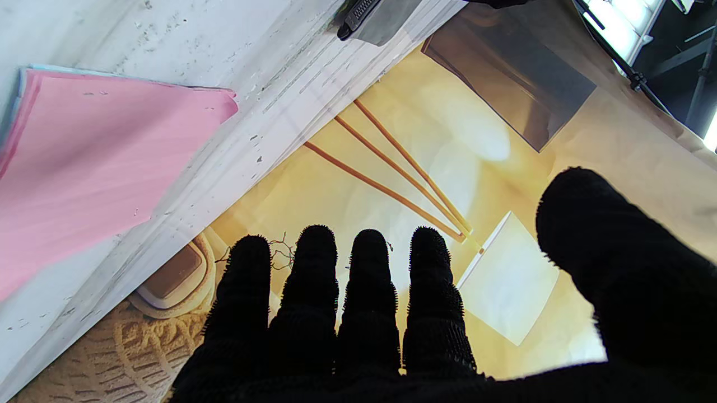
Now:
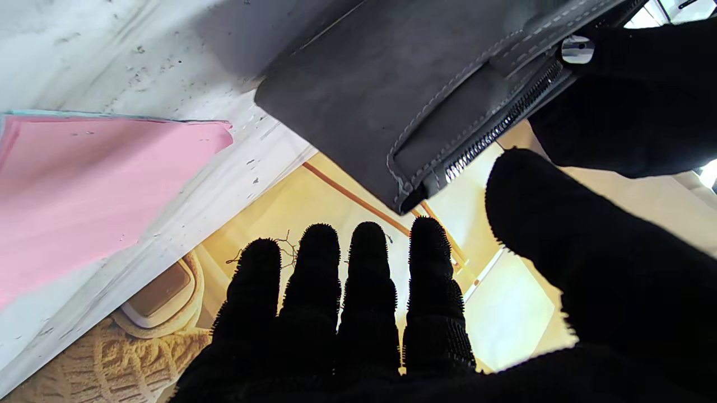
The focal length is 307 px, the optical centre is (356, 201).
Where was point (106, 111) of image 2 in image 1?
[118, 71]
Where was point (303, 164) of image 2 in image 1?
[305, 144]
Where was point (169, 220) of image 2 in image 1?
[179, 197]
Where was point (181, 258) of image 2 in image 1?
[191, 241]
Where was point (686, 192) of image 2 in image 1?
[688, 154]
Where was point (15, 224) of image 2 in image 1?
[37, 191]
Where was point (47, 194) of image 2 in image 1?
[66, 159]
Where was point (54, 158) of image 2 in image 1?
[71, 119]
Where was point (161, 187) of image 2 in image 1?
[170, 160]
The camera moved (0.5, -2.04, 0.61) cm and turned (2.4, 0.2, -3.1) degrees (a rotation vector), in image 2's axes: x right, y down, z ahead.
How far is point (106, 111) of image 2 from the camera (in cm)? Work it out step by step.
Same point in image 1: (118, 71)
Lens distortion: small
Without the rotation = (118, 71) rotated by (-2.4, -0.2, 3.1) degrees = (127, 73)
Disparity in y = 73 - 111 = -38 px
Pixels from centre = 73 - 201 = -128 px
Depth = (focal length * move down - pixels from centre * move ahead) / disparity = (307 * (-2.04) - (-128) * 0.61) / (-38) = (-626.28 - (-78.08)) / (-38) = -548.2 / (-38) = 14.4 cm
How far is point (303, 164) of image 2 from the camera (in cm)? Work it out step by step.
Same point in image 1: (305, 144)
Lens distortion: small
Without the rotation = (305, 144) rotated by (-2.4, -0.2, 3.1) degrees = (307, 154)
Disparity in y = 154 - 164 = -10 px
Pixels from centre = 154 - 201 = -47 px
Depth = (focal length * move down - pixels from centre * move ahead) / disparity = (307 * (-2.04) - (-47) * 0.61) / (-10) = (-626.28 - (-28.67)) / (-10) = -597.61 / (-10) = 59.8 cm
